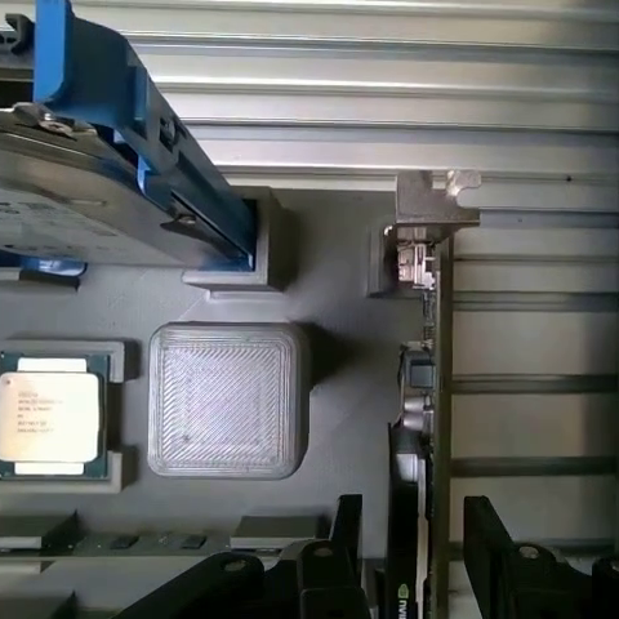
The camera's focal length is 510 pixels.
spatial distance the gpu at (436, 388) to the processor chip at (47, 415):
0.17 metres
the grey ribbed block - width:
0.03 metres
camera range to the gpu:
0.16 metres
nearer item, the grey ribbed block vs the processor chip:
the grey ribbed block
